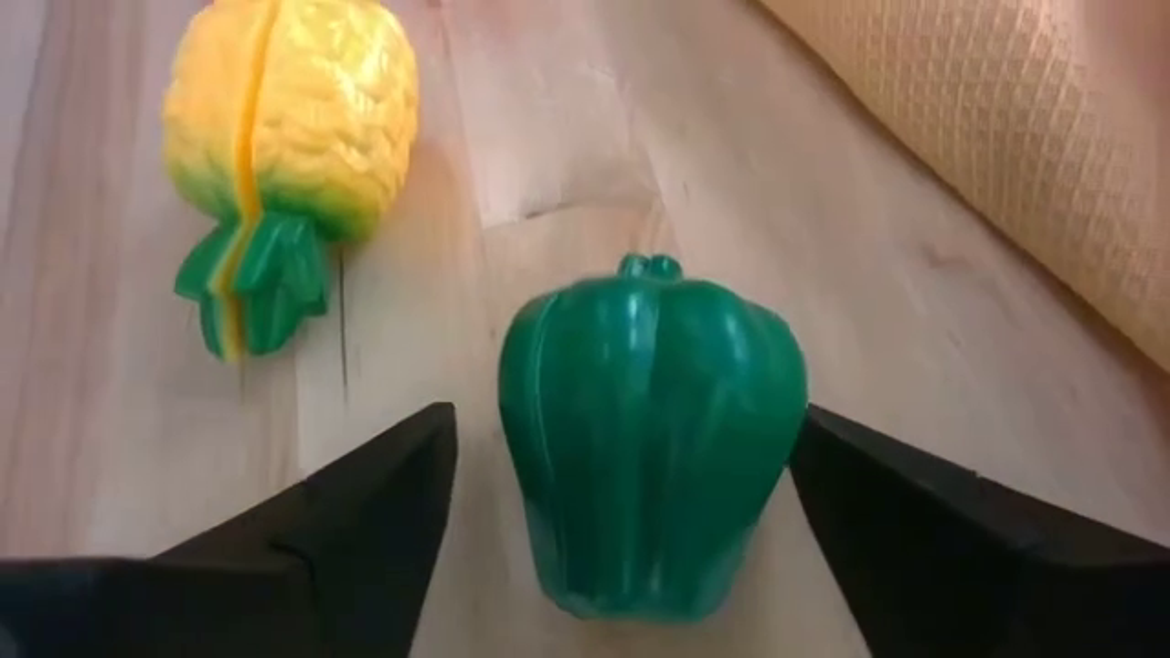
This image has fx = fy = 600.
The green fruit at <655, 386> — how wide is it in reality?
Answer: 4.2 centimetres
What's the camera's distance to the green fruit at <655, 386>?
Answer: 8.0 centimetres
